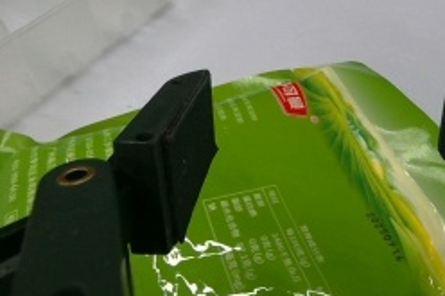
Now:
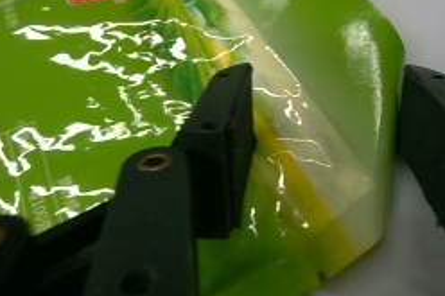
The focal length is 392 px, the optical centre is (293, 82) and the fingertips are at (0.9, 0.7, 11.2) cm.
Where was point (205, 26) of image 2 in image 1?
[367, 149]
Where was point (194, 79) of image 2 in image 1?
[364, 180]
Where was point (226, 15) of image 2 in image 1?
[378, 143]
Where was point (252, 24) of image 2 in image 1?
[393, 152]
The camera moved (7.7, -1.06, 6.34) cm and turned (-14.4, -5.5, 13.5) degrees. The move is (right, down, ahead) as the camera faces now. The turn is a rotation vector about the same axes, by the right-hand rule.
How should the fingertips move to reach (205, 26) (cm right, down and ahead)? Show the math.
In image 1: (367, 149)
Lens distortion: small
Without the rotation = (367, 149) rotated by (14.4, 5.5, -13.5) degrees = (408, 27)
Parallax in x = 408 - 205 = 203 px
Pixels from centre = 408 - 293 = 115 px
Depth = (focal length * move right - pixels from centre * move ahead) / parallax = (392 * 7.7 - 115 * 6.34) / 203 = (3018.4 - 729.1) / 203 = 2289.3 / 203 = 11.3 cm
Right of the camera = (x - centre x) * depth / focal length = (205 - 293) * 11.3 / 392 = -2.5 cm
Down from the camera = (y - centre y) * depth / focal length = (26 - 82) * 11.3 / 392 = -1.6 cm
From the fingertips = (right, down, depth) - fingertips = (-2.5, -1.6, 11.3) - (0.9, 0.7, 11.2) = (-3.4, -2.3, 0.1) cm
Between the fingers? no
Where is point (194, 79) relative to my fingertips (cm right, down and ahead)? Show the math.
In image 1: (364, 180)
Lens distortion: small
Without the rotation = (364, 180) rotated by (14.4, 5.5, -13.5) degrees = (411, 58)
Parallax in x = 411 - 194 = 217 px
Pixels from centre = 411 - 293 = 118 px
Depth = (focal length * move right - pixels from centre * move ahead) / parallax = (392 * 7.7 - 118 * 6.34) / 217 = (3018.4 - 748.12) / 217 = 2270.28 / 217 = 10.5 cm
Right of the camera = (x - centre x) * depth / focal length = (194 - 293) * 10.5 / 392 = -2.7 cm
Down from the camera = (y - centre y) * depth / focal length = (79 - 82) * 10.5 / 392 = -0.1 cm
From the fingertips = (right, down, depth) - fingertips = (-2.7, -0.1, 10.5) - (0.9, 0.7, 11.2) = (-3.6, -0.8, -0.7) cm
Between the fingers? maybe
